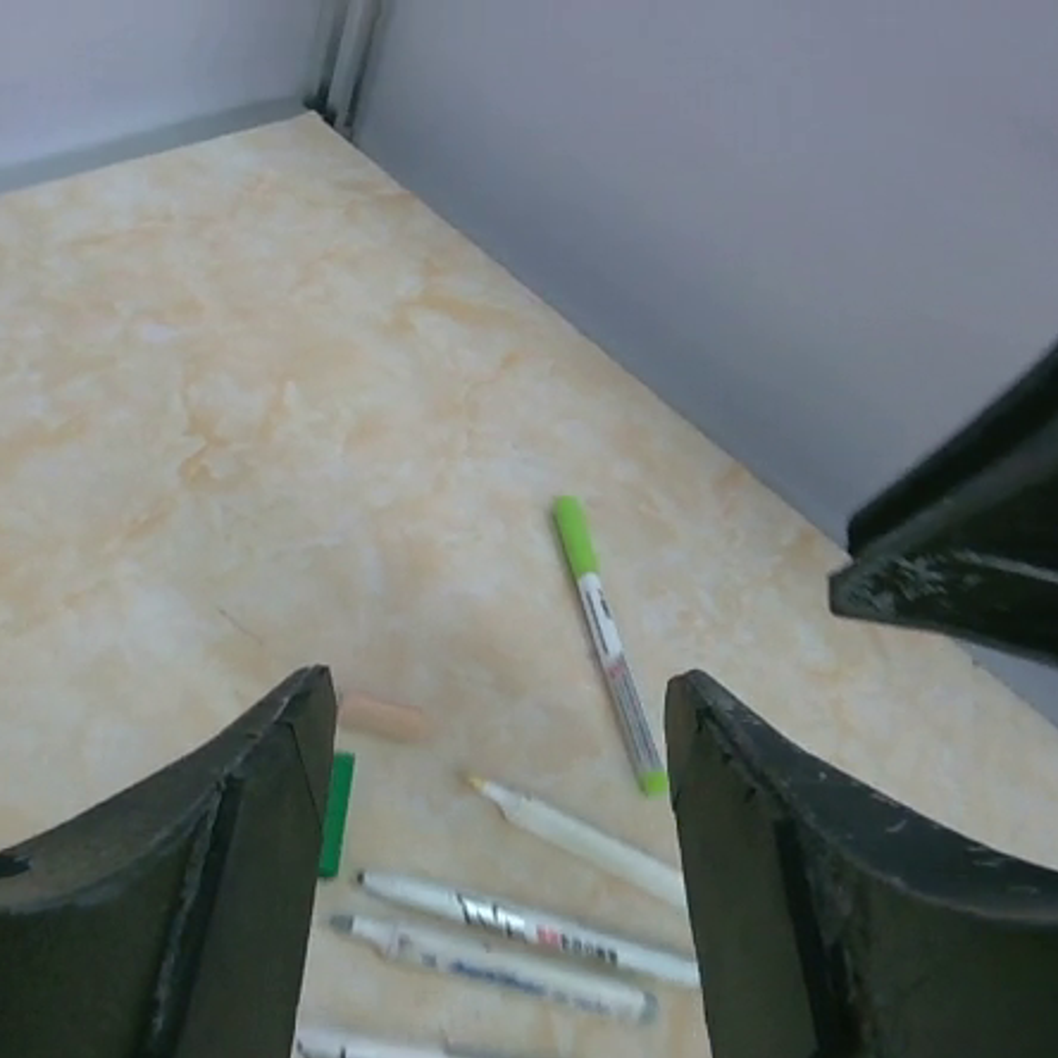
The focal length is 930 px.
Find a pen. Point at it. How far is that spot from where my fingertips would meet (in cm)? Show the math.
Where the fingertips would meet: at (504, 693), depth ≈ 14.9 cm
Pen: at (420, 947), depth ≈ 29.6 cm
Forward = object depth − fingertip depth = 29.6 − 14.9 = 14.7 cm
Right of the fingertips ≈ -2.6 cm
Down from the fingertips ≈ 10.0 cm
Total distance = √(forward² + right² + down²) = √(14.7² + (-2.6)² + 10.0²) = 18.0 cm
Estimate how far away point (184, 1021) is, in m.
0.08
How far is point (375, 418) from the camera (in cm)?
43.2
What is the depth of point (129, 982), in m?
0.07
